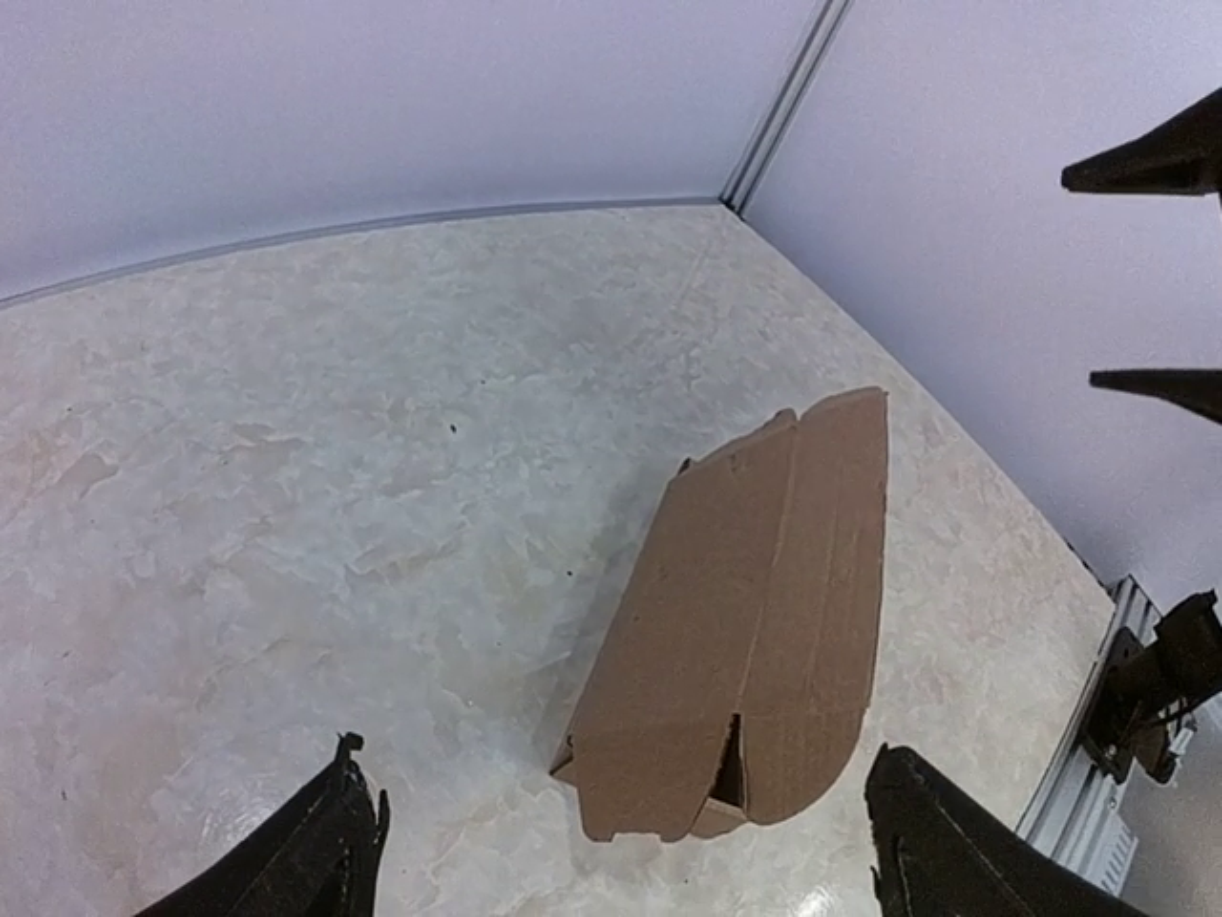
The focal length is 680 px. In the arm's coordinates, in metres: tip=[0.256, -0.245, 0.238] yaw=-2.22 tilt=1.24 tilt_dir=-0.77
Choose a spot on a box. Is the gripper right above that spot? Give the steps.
Box: at (722, 702)
Going straight down, the gripper lands at: (446, 910)
Error right in the picture ≈ 0.077 m
Error up in the picture ≈ 0.067 m
Picture right, in the arm's axes = (cos(yaw), sin(yaw)) = (cos(-2.22), sin(-2.22)) = (-0.605, -0.797)
Picture up, in the arm's axes = (-sin(yaw), cos(yaw)) = (0.797, -0.605)
Move = error right × picture right + error up × picture up = 0.077 × (-0.605, -0.797) + 0.067 × (0.797, -0.605) = (0.007, -0.102) m
Goal = tip + move = (0.256, -0.245) + (0.007, -0.102) = (0.263, -0.347) m
Length of the move = √(0.007² + (-0.102)²) = 0.102 m
Lined up (within 0.02 m)? 0.102 ≥ 0.02, so no
